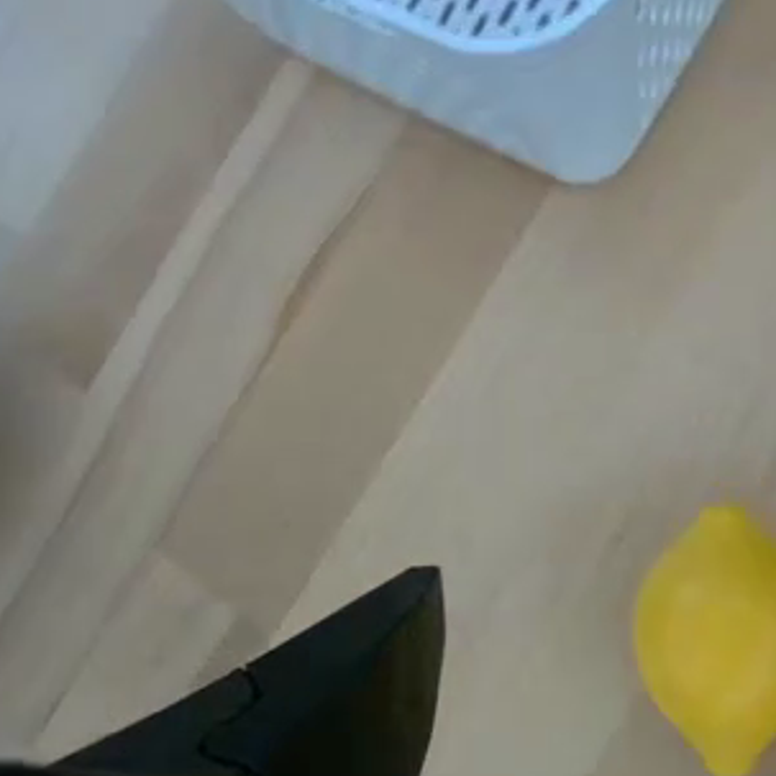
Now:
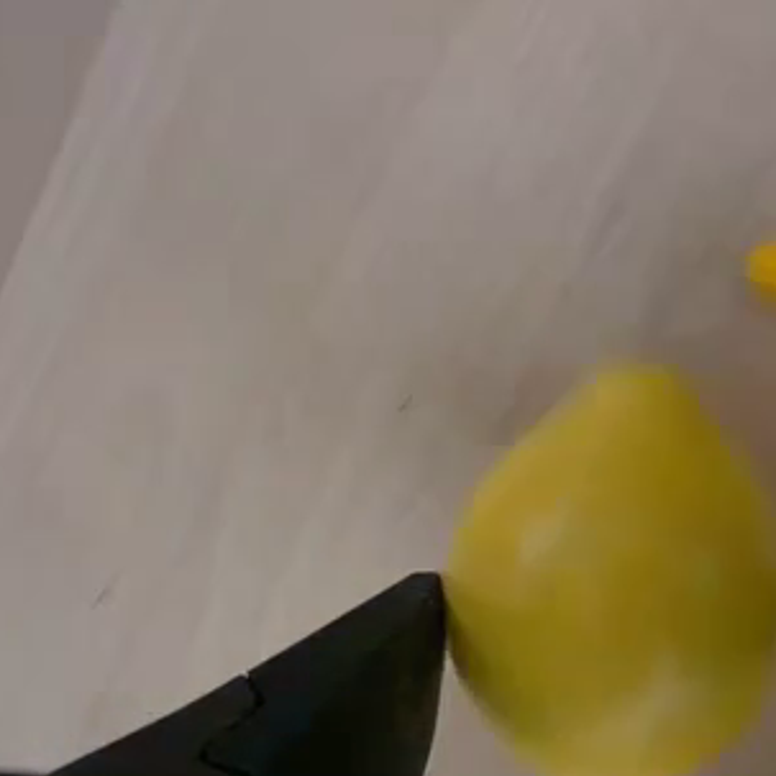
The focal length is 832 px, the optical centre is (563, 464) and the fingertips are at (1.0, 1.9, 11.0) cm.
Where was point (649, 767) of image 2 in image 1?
[752, 727]
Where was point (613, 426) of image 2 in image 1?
[717, 538]
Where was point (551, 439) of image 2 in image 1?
[684, 547]
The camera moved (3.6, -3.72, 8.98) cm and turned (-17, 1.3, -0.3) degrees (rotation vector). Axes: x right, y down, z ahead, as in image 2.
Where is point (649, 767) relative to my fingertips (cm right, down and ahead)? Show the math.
Same point in image 1: (752, 727)
Lens distortion: small
Without the rotation = (752, 727) rotated by (17, -1.3, 0.3) degrees = (723, 472)
Shift in y = 472 - 767 = -295 px
Pixels from centre = 472 - 464 = 8 px
Depth = (focal length × move down - pixels from centre × move ahead) / shift = (832 × (-3.72) - 8 × 8.98) / (-295) = (-3095.04 - 71.84) / (-295) = -3166.88 / (-295) = 10.7 cm
Right of the camera = (x - centre x) × depth / focal length = (649 - 563) × 10.7 / 832 = 1.1 cm
Down from the camera = (y - centre y) × depth / focal length = (767 - 464) × 10.7 / 832 = 3.9 cm
Offset = (right, down, depth) - fingertips = (1.1, 3.9, 10.7) - (1.0, 1.9, 11.0) = (0.1, 2.0, -0.3) cm
Between the fingers? no
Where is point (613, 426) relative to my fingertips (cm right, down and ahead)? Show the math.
Same point in image 1: (717, 538)
Lens distortion: small
Without the rotation = (717, 538) rotated by (17, -1.3, 0.3) degrees = (700, 289)
Shift in y = 289 - 426 = -137 px
Pixels from centre = 289 - 464 = -175 px
Depth = (focal length × move down - pixels from centre × move ahead) / shift = (832 × (-3.72) - (-175) × 8.98) / (-137) = (-3095.04 - (-1571.5)) / (-137) = -1523.54 / (-137) = 11.1 cm
Right of the camera = (x - centre x) × depth / focal length = (613 - 563) × 11.1 / 832 = 0.7 cm
Down from the camera = (y - centre y) × depth / focal length = (426 - 464) × 11.1 / 832 = -0.5 cm
Offset = (right, down, depth) - fingertips = (0.7, -0.5, 11.1) - (1.0, 1.9, 11.0) = (-0.3, -2.4, 0.1) cm
Between the fingers? no
